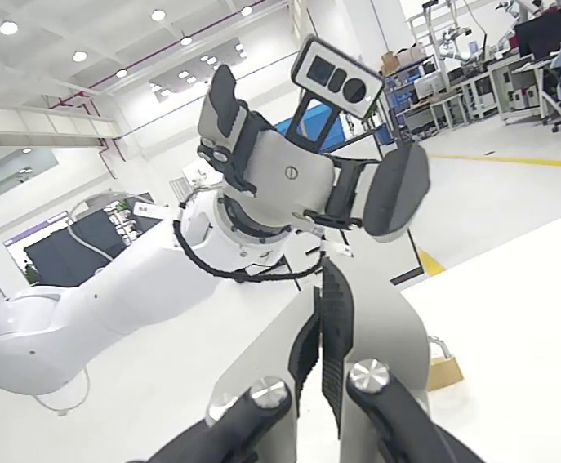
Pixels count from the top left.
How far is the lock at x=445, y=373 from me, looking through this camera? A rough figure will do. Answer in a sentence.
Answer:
Measured from the camera, the lock at x=445, y=373 is 16 inches away.
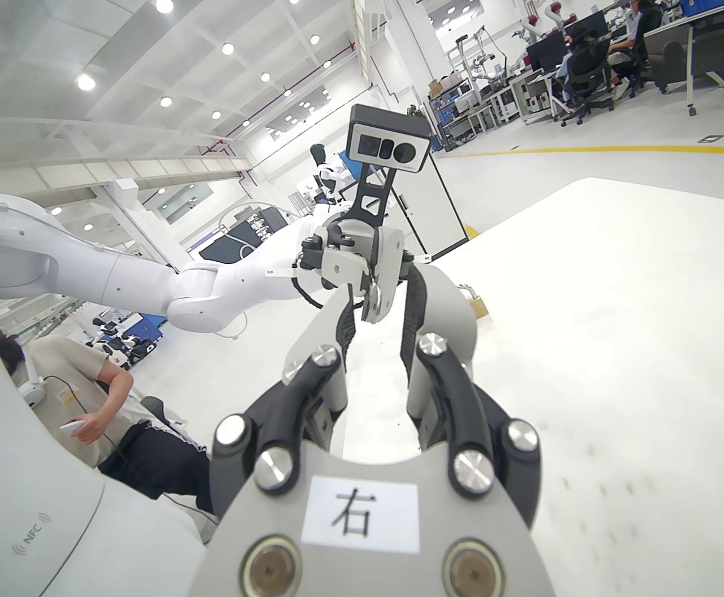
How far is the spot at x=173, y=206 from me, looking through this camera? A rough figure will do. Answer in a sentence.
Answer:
Measured from the camera, the spot at x=173, y=206 is 232 inches away.
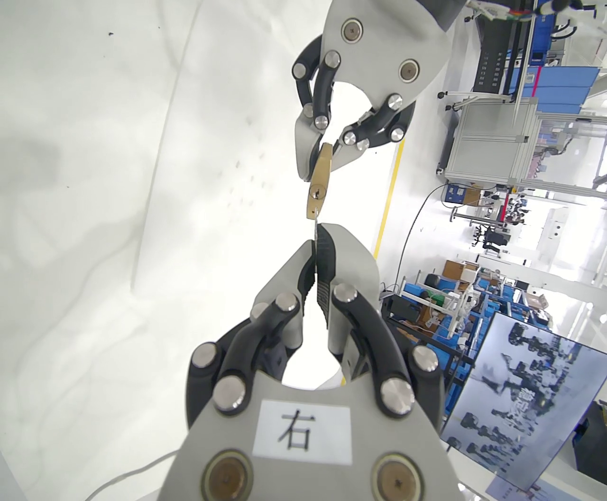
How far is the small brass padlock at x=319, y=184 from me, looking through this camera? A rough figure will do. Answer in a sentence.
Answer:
Measured from the camera, the small brass padlock at x=319, y=184 is 6 inches away.
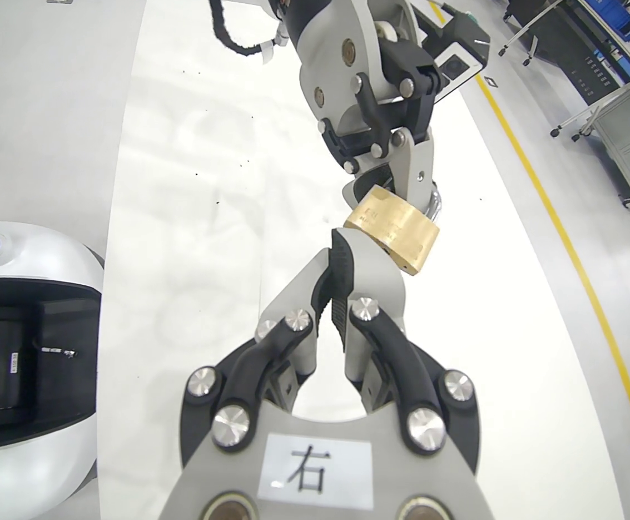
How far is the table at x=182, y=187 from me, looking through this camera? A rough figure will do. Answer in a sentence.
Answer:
Measured from the camera, the table at x=182, y=187 is 12 inches away.
